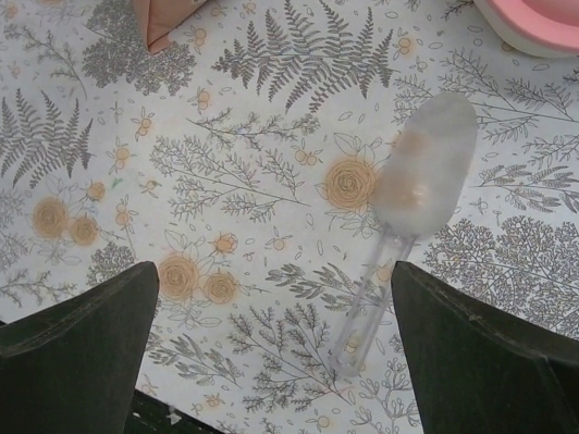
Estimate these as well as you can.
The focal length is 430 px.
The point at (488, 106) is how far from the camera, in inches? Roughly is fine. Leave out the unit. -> 13
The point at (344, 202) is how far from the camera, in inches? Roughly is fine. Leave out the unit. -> 14
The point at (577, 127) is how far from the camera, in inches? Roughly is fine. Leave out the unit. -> 13
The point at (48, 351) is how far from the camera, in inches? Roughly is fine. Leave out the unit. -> 3
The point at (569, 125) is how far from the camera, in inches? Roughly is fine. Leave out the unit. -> 13
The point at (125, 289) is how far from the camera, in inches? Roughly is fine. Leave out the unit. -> 5
